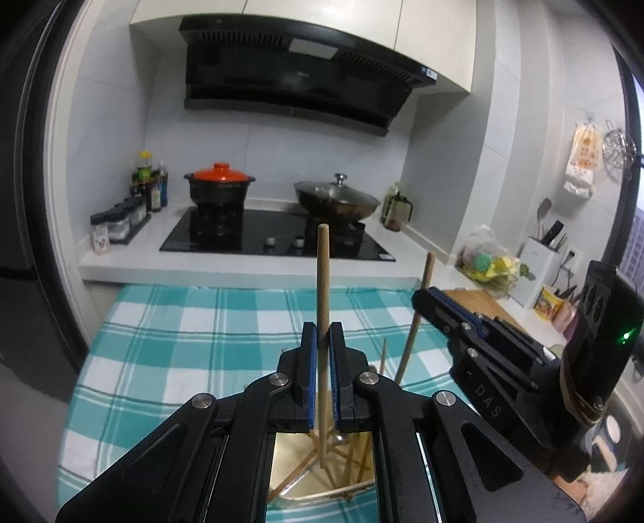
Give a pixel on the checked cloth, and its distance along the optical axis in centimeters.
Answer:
(169,334), 43.0 centimeters

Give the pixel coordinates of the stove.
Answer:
(278, 237)

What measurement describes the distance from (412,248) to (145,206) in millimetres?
1080

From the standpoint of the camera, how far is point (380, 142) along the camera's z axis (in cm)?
108.8

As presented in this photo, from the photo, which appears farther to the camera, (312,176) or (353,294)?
(312,176)

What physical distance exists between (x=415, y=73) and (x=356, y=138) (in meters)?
0.47

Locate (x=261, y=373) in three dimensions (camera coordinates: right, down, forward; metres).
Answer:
(-0.105, 0.193, 0.412)

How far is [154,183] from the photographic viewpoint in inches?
31.45

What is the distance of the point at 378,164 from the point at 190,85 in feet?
3.07

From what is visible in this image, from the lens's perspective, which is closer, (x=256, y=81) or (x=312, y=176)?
(x=256, y=81)

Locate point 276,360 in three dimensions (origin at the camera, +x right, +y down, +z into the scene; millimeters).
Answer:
(-82, 179, 445)

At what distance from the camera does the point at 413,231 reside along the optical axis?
1101mm

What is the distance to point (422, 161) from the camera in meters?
1.03

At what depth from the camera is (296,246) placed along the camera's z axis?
77.8cm

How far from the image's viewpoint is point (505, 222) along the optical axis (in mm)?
793

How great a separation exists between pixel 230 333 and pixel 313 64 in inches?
35.55

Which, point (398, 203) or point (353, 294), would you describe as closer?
point (353, 294)

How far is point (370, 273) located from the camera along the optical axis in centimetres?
72.4

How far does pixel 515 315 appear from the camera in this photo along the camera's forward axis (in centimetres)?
64.9
